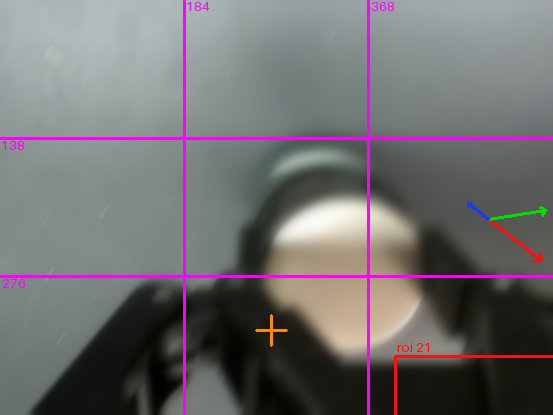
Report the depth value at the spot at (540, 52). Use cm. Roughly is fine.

25 cm.

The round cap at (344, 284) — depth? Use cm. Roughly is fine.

16 cm.

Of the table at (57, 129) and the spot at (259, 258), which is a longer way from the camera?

The table at (57, 129).

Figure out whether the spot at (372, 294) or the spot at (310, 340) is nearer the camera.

The spot at (310, 340).

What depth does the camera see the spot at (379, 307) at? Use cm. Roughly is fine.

16 cm.

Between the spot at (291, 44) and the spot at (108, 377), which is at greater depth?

The spot at (291, 44).

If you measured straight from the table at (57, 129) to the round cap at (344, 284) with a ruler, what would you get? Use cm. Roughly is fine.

19 cm.

